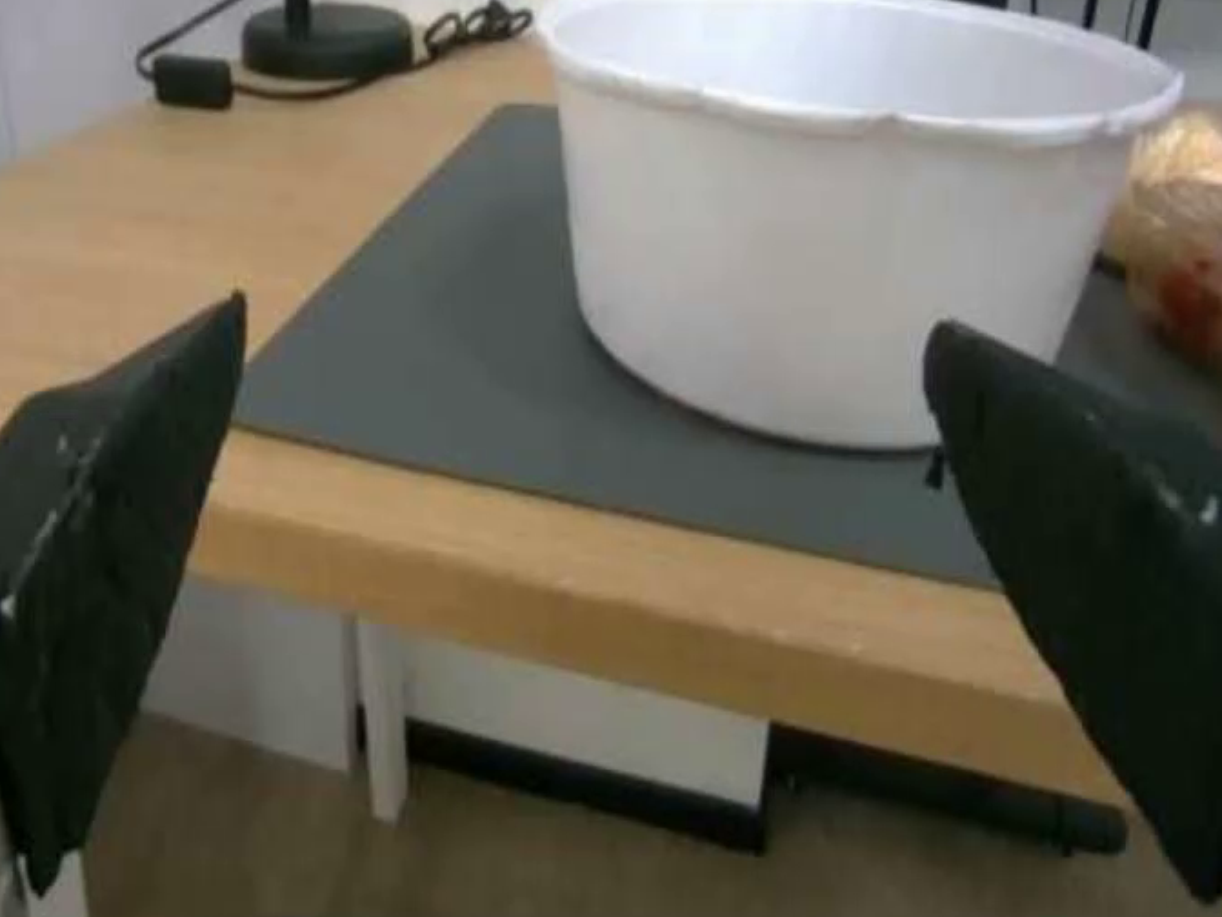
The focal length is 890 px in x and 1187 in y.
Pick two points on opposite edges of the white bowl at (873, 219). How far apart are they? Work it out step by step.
Real span: about 17.5 cm
Opposite edges: (569, 187), (1095, 243)
Apparent span = sqrt((1095 - 569)^2 + (243 - 187)^2) = 529 px
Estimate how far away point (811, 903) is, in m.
1.09
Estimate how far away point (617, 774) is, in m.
1.18
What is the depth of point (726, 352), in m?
0.30
